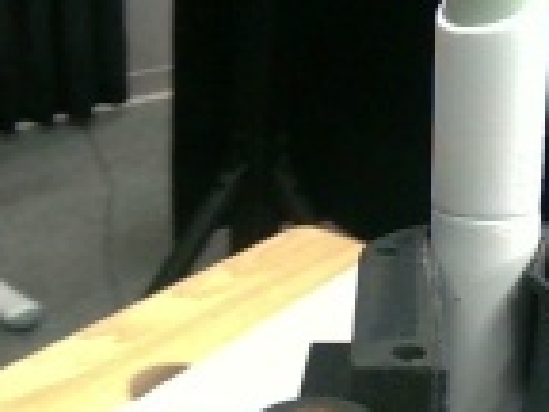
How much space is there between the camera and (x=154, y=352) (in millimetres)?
537

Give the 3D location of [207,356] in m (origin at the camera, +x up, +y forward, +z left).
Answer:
(-0.091, 0.504, 0.038)

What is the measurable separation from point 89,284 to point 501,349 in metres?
1.78

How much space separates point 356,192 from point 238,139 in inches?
8.87

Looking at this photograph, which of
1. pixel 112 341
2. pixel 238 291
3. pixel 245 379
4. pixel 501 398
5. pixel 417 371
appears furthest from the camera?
pixel 238 291

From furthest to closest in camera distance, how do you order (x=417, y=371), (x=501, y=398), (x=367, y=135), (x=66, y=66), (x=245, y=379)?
1. (x=66, y=66)
2. (x=367, y=135)
3. (x=245, y=379)
4. (x=501, y=398)
5. (x=417, y=371)

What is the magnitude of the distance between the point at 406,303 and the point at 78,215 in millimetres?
2087

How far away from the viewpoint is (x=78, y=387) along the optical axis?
50.2cm

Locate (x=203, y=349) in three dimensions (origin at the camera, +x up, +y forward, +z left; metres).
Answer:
(-0.093, 0.542, 0.044)

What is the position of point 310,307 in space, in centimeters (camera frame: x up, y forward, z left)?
(-6.9, 56.1, -2.6)

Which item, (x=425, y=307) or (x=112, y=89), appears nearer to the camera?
(x=425, y=307)

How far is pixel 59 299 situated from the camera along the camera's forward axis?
176.1cm

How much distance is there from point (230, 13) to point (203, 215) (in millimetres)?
343

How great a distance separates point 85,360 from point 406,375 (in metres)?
0.48

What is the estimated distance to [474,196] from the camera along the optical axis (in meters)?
0.09

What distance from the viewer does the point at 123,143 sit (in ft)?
8.46

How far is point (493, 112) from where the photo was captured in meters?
0.09

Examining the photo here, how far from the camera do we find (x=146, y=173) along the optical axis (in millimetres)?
2375

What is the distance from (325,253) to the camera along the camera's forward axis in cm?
67.4

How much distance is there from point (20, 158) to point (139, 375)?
2011mm

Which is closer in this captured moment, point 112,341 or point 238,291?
point 112,341

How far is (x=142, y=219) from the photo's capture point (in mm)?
2125
